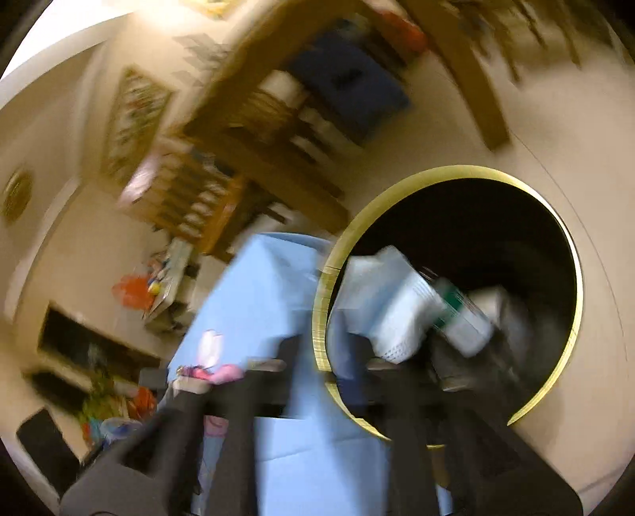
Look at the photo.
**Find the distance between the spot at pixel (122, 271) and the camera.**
Estimated at 8.7 feet.

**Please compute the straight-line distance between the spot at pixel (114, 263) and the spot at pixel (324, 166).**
Approximately 10.9 feet.

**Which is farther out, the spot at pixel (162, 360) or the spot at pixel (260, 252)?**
That would be the spot at pixel (162, 360).

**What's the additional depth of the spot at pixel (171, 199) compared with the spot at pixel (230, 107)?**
The spot at pixel (171, 199) sits 1.6 feet further back.

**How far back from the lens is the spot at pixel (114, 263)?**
8.6 feet from the camera.

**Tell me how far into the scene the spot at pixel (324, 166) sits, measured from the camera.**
The camera is 4.7 feet from the spot at pixel (324, 166).

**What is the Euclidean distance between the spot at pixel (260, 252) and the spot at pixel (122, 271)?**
Around 11.9 feet, point to point.

